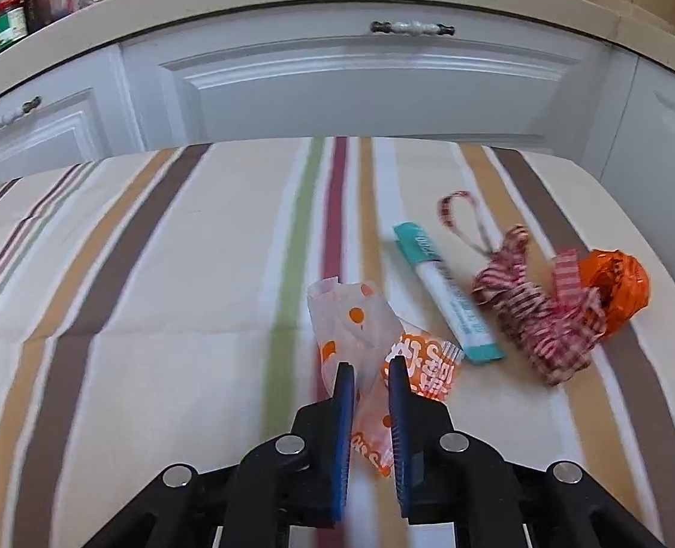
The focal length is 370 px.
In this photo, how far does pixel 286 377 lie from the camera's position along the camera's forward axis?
149 mm

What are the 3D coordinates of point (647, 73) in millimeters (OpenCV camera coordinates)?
(522, -357, 391)

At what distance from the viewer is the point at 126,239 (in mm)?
224

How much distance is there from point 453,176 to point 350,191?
81 mm

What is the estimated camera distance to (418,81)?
18.88 inches

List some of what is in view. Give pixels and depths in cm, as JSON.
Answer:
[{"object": "striped table", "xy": [124, 299], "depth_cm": 18.5}, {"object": "white cabinets", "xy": [365, 84], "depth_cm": 47.3}, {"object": "orange wrapper", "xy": [620, 287], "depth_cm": 13.1}]

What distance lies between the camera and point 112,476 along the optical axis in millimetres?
114

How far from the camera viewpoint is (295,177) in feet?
0.868

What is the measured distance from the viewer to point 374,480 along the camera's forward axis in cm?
11.6

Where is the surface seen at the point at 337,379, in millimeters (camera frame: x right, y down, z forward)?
(0, 31, 107)

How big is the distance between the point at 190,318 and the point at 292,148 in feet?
0.613

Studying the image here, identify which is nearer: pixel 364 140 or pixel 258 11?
pixel 364 140

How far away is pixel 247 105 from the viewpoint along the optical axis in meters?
0.465

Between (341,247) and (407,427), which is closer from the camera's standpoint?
(407,427)

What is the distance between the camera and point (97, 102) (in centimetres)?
39.0

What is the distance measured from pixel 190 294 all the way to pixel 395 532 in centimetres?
14.9

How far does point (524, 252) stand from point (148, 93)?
19.71 inches

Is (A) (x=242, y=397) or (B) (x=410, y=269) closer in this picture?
(A) (x=242, y=397)
